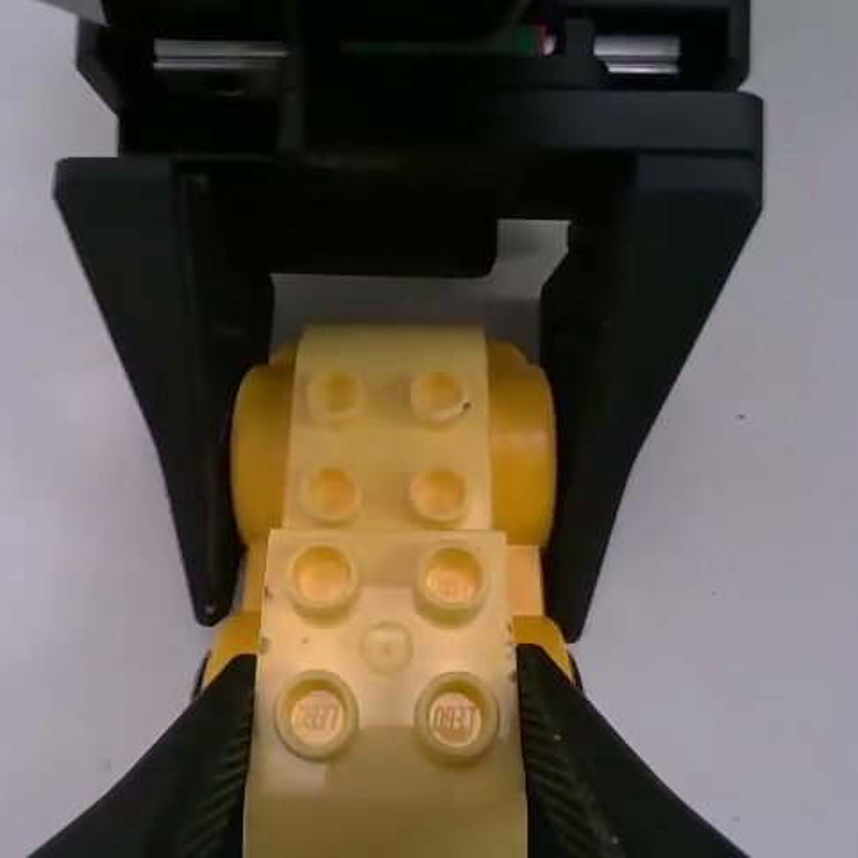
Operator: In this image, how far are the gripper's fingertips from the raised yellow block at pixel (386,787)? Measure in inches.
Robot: 0.6 in.
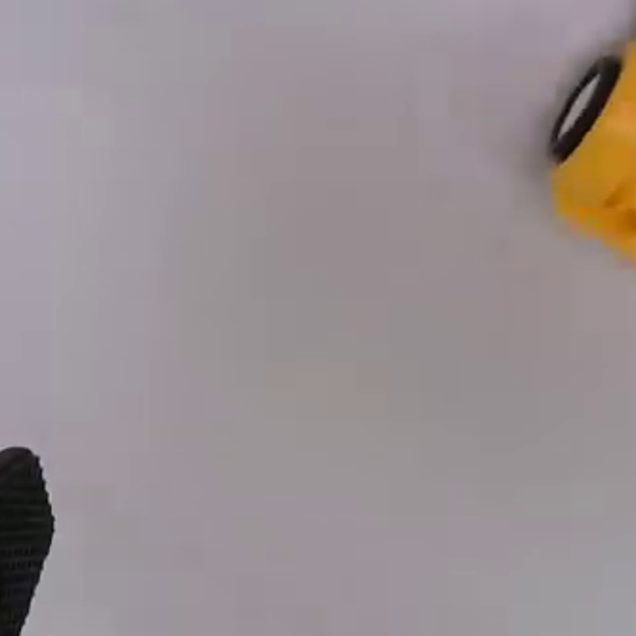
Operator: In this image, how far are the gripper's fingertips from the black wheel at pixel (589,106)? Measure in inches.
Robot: 3.7 in.
